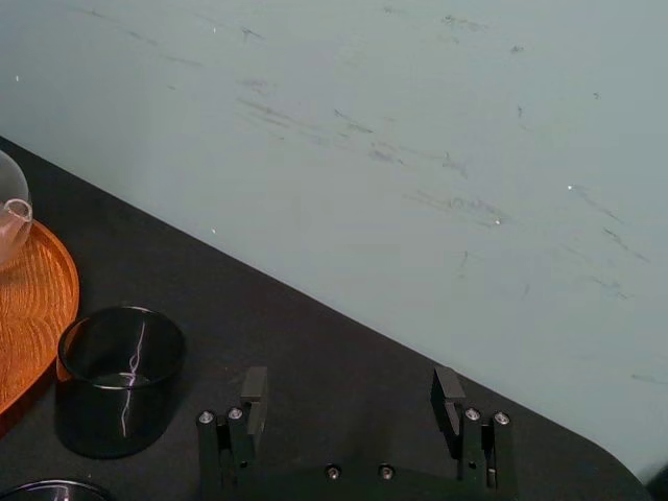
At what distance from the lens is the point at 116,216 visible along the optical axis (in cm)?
45.6

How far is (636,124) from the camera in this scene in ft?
1.08

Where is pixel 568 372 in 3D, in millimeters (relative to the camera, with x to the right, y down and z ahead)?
(236, 117, 415)

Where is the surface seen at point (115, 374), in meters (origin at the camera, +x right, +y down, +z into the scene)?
(-0.150, 0.080, 0.277)

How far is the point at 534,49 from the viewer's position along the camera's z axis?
1.085ft

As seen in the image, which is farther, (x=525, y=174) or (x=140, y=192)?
(x=140, y=192)

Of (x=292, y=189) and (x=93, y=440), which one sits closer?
(x=93, y=440)

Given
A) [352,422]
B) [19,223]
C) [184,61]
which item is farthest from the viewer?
[184,61]

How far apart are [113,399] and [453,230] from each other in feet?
1.02

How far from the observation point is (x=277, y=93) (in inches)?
15.74

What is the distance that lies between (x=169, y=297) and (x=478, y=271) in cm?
29.4

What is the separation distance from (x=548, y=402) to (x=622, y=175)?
240 mm

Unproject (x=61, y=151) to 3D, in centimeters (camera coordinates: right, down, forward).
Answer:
(-33.6, -12.9, 49.8)

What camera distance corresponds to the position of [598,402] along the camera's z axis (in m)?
0.42

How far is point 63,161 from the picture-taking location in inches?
19.74

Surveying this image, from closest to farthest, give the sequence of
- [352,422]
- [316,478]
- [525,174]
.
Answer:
1. [316,478]
2. [352,422]
3. [525,174]

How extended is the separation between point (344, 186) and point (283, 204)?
7.1 cm

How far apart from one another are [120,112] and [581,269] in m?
0.51

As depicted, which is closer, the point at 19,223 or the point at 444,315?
the point at 19,223

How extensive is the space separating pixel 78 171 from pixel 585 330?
593 millimetres

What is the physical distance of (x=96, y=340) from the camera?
25.3 cm

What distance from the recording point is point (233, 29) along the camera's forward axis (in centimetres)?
39.1

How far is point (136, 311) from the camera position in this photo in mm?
261
